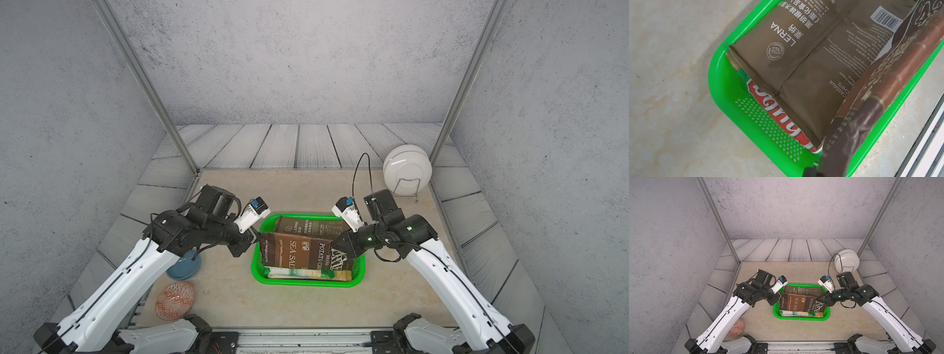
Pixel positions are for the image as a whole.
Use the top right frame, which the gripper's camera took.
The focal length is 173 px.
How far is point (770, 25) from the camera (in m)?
0.25
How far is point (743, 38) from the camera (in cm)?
25.7
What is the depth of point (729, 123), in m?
0.34
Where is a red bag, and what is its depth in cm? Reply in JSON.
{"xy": [773, 108], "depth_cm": 24.4}
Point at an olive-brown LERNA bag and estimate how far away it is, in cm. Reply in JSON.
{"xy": [826, 31], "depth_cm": 25.7}
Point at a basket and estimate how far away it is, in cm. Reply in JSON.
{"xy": [724, 82], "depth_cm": 26.8}
